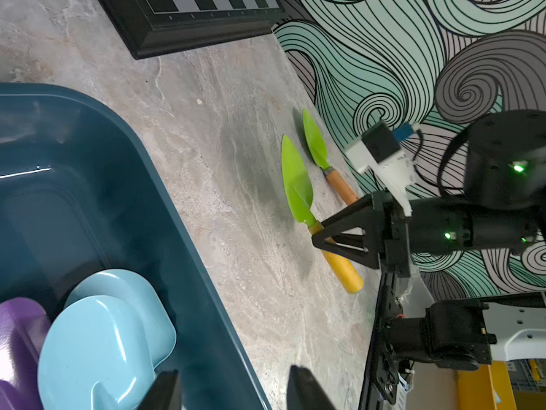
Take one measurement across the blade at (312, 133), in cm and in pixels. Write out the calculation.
Physical size ~ 10.9 cm
Opposite edges: (305, 109), (324, 169)
Size in pixels = sqrt((324 - 305)**2 + (169 - 109)**2) = 63 px
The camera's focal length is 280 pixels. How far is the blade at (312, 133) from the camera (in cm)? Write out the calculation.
Distance from the camera = focal length * physical size / size in pixels = 280 * 10.9 / 63 = 48.4 cm
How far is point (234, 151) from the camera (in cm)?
36.2
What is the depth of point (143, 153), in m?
0.19
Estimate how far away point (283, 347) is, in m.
0.33
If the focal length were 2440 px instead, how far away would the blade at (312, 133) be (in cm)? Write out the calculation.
Distance from the camera = focal length * physical size / size in pixels = 2440 * 10.9 / 63 = 422.2 cm
